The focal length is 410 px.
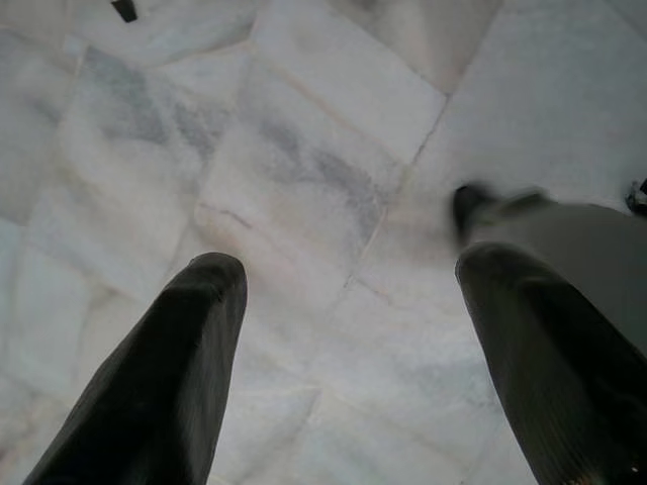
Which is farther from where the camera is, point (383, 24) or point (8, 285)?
point (8, 285)

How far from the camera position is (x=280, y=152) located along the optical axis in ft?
2.042

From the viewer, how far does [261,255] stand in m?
0.655

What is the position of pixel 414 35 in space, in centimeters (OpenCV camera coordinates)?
(12.3, -28.4, 56.6)

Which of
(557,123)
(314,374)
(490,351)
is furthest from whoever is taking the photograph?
(314,374)

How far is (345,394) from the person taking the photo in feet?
2.205

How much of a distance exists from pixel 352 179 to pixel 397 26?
0.724ft

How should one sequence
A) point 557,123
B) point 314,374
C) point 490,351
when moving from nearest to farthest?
point 490,351 → point 557,123 → point 314,374

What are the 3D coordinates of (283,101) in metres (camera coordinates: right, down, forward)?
(-0.065, -0.206, 0.609)

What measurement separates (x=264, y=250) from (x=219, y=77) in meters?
0.272

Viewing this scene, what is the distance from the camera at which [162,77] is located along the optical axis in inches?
24.81

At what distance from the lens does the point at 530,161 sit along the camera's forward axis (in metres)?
0.570

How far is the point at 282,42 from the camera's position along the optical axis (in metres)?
0.594

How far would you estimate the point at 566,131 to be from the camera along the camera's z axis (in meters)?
0.556

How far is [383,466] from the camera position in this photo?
683 millimetres

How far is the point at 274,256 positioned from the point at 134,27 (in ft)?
1.352

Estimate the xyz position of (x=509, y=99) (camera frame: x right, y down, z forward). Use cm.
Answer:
(25.1, -19.3, 56.0)

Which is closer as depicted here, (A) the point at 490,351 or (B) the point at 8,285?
(A) the point at 490,351

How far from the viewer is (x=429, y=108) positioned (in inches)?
22.78

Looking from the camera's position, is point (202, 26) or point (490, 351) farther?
point (202, 26)

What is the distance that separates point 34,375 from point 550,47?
1.043 meters

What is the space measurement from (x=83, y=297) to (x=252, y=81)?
484mm

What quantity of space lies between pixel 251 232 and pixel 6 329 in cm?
54.0
